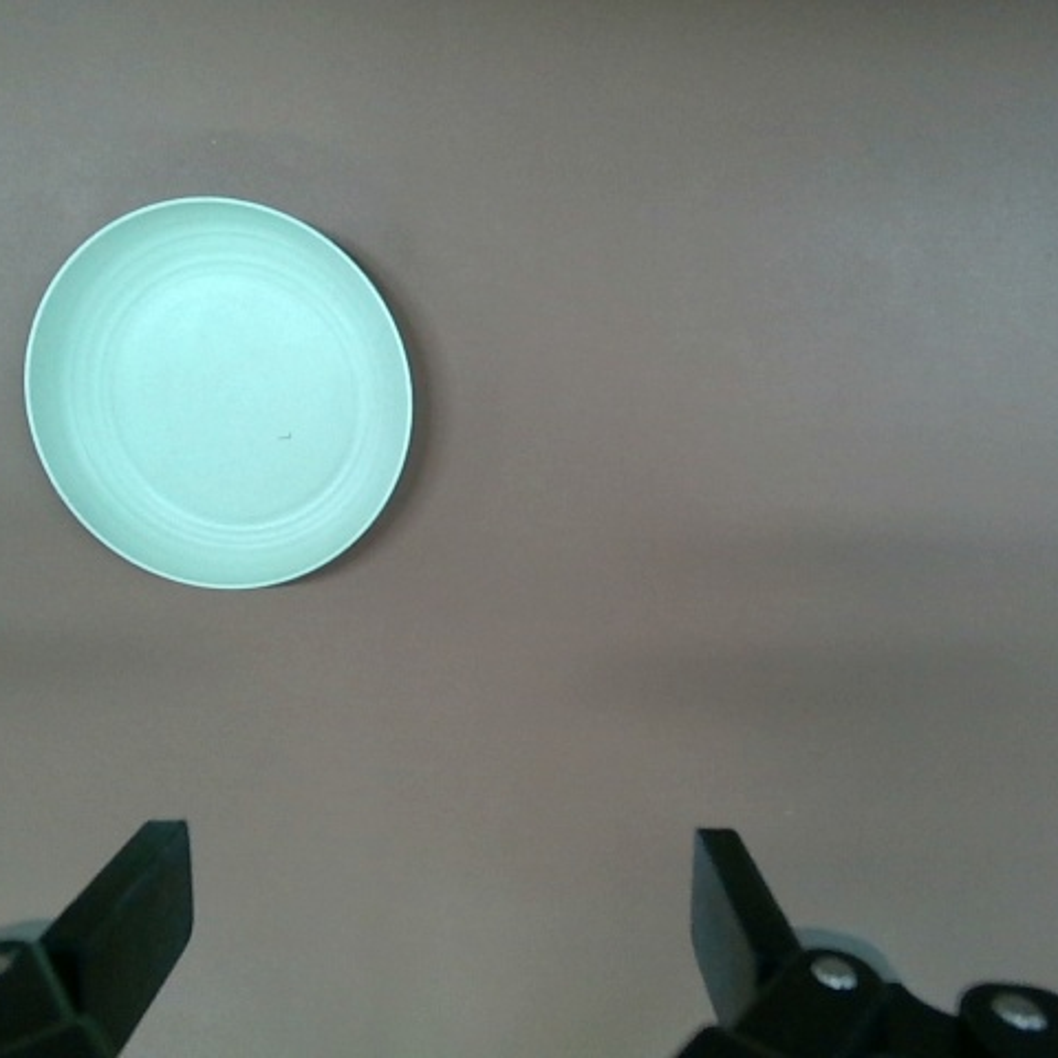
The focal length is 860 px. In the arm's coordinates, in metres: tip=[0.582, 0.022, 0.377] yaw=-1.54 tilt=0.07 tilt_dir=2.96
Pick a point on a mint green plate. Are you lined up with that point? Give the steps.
Mint green plate: at (219, 391)
Going straight down, the gripper lands at: (491, 519)
Offset right in the image ≈ -0.164 m
Offset up in the image ≈ 0.080 m
Image right, in the arm's axes = (cos(yaw), sin(yaw)) = (cos(-1.54), sin(-1.54)) = (0.031, -1.000)
Image up, in the arm's axes = (-sin(yaw), cos(yaw)) = (1.000, 0.031)
Move = offset right × image right + offset up × image up = -0.164 × (0.031, -1.000) + 0.080 × (1.000, 0.031) = (0.075, 0.166) m
New position = tip + move = (0.582, 0.022) + (0.075, 0.166) = (0.657, 0.188) m
Length of the move = √(0.075² + 0.166²) = 0.182 m
Lined up (within 0.02 m)? 0.182 ≥ 0.02, so no
